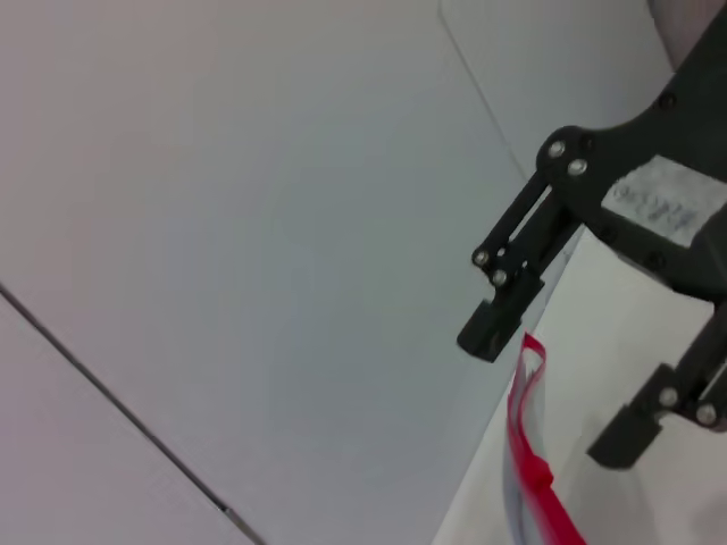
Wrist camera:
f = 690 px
Depth-wise, which is further back, the spot at pixel (x=181, y=169) or the spot at pixel (x=334, y=26)? Tell me briefly.
The spot at pixel (x=334, y=26) is farther.
Of the spot at pixel (x=606, y=70) and the spot at pixel (x=304, y=495), is the latter farther from the camera? Answer yes or no.
No.
Straight-line distance, the spot at pixel (x=424, y=334) to the spot at pixel (x=111, y=208), in mm? Tell me briefly.
It comes to 250 mm.
What distance separates the spot at pixel (x=424, y=334) from the camera, in mm? Tell me briefly.
The spot at pixel (x=424, y=334) sits about 512 mm away.
